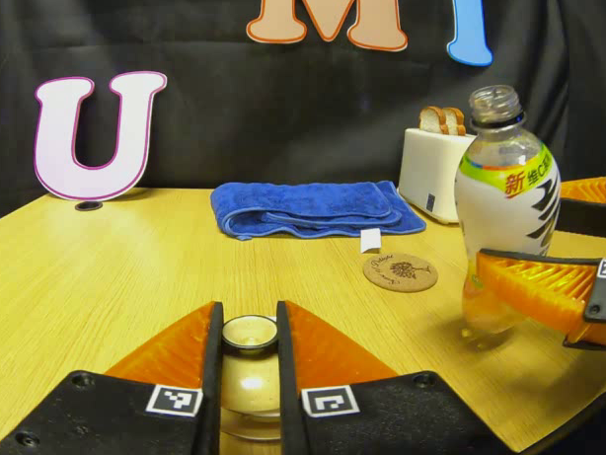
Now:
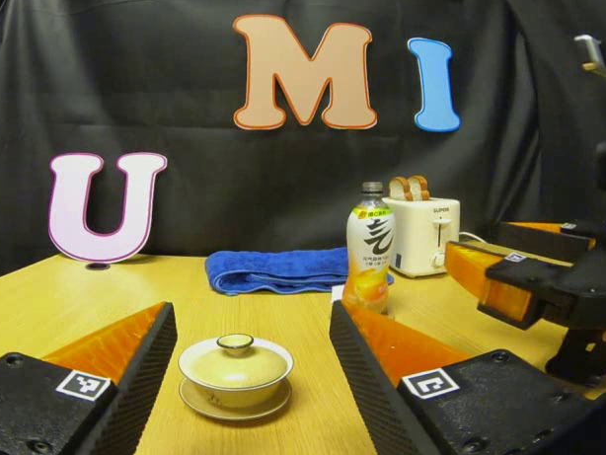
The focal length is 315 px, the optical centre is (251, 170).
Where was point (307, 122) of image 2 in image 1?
[331, 38]
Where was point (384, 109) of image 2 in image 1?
[415, 33]
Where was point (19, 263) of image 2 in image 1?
[4, 208]
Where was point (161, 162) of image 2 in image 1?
[160, 81]
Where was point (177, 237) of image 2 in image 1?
[177, 165]
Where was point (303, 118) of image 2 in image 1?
[326, 34]
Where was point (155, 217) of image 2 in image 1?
[153, 144]
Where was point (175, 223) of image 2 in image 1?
[175, 149]
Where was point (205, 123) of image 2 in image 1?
[212, 37]
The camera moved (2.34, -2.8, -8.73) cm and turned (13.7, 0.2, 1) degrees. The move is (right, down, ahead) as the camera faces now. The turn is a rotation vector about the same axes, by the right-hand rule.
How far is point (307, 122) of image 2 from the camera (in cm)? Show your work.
In image 1: (331, 38)
Lens distortion: too large to triangulate
Depth ≈ 71.5 cm
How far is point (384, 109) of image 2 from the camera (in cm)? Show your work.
In image 1: (415, 33)
Lens distortion: too large to triangulate
Depth ≈ 74.0 cm
